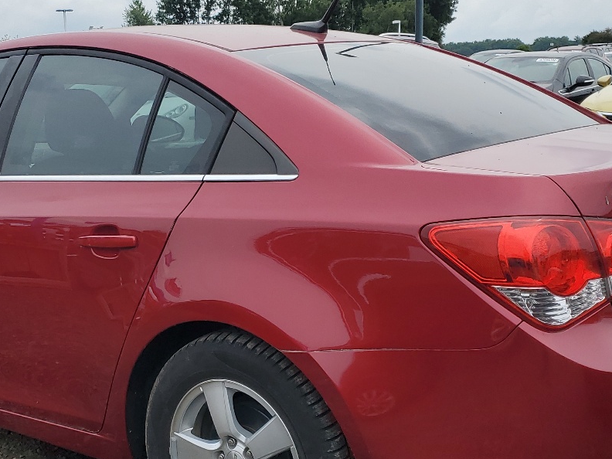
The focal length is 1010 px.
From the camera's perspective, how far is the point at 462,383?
2.36m

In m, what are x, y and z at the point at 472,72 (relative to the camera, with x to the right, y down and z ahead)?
(0.57, -0.54, 3.61)

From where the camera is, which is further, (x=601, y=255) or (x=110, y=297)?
(x=110, y=297)

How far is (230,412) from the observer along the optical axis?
2718 millimetres

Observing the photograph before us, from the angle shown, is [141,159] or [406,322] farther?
[141,159]

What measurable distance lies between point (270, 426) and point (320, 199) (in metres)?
0.61

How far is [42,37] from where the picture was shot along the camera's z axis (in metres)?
3.51

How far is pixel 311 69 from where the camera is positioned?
3.06m

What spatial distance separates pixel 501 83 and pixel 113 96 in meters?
1.35

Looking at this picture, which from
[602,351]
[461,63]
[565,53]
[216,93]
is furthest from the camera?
[565,53]

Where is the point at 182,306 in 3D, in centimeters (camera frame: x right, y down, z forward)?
(-34, 21, 272)

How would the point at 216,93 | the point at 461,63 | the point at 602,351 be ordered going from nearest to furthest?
the point at 602,351 → the point at 216,93 → the point at 461,63

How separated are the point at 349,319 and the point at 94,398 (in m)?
1.00

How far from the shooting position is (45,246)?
3064 mm

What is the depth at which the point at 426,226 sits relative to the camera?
2.38 meters

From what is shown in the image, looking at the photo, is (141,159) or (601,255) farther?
(141,159)

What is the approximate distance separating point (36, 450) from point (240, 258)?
1.64 m

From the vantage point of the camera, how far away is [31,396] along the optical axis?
3.24 metres

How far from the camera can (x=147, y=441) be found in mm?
2917

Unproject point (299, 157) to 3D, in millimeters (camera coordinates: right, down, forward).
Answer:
(-19, -189, 2669)

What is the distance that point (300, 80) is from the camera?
9.61 ft

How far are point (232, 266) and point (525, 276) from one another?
762 millimetres

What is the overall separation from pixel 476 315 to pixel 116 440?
129cm
